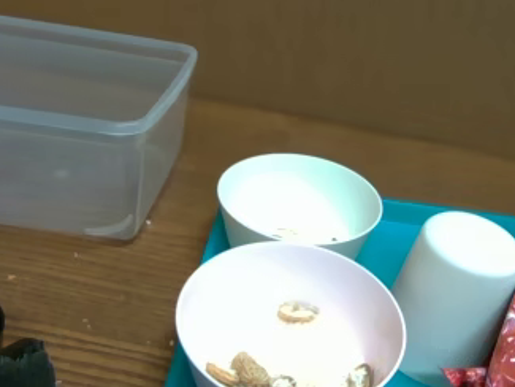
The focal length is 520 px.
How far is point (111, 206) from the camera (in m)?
0.357
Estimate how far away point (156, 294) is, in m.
0.335
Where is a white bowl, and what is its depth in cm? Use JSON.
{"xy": [263, 273], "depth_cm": 31.1}
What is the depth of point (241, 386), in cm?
26.2
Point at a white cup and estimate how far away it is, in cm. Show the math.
Location: (458, 279)
Edges: (418, 379), (481, 218)
Apparent size = sqrt((481 - 418)^2 + (379 - 218)^2) = 173 px
Actual size ≈ 10.1 cm
Depth = focal length * actual size / apparent size = 520 * 10.1 / 173 = 30.4 cm
